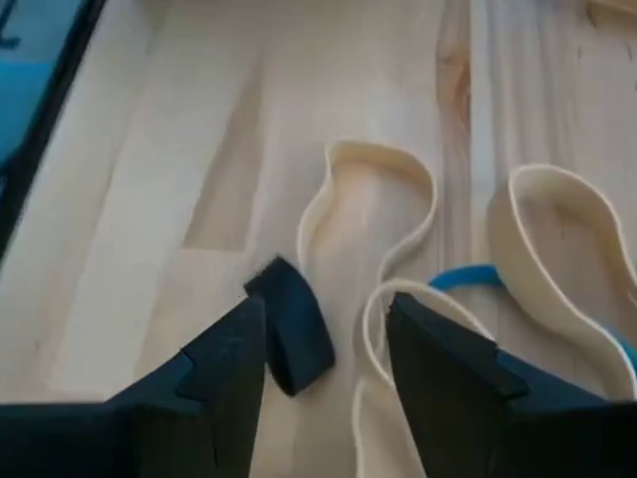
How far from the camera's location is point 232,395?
0.067m

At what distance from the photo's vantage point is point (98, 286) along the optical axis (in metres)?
0.196

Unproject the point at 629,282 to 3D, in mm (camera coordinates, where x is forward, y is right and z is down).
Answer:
(153, 106, 15)

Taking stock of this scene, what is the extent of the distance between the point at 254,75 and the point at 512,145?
13.1cm

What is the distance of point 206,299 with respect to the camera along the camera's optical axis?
18.3 centimetres

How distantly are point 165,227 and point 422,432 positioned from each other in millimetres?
155

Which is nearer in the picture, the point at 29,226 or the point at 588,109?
the point at 588,109

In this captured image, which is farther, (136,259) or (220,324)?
(136,259)

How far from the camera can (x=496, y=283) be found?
0.529ft

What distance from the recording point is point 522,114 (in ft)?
0.617

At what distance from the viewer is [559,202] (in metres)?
0.170

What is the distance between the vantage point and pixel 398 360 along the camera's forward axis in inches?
3.73

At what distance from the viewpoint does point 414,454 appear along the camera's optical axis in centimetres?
14.7

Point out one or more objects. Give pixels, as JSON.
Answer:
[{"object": "small black band", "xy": [289, 336]}]

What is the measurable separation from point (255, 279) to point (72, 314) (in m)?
0.093

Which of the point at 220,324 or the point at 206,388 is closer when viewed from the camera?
the point at 206,388

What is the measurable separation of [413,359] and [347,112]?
0.145 m

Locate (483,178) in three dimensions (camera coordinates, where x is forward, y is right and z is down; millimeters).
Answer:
(180, 67, -25)
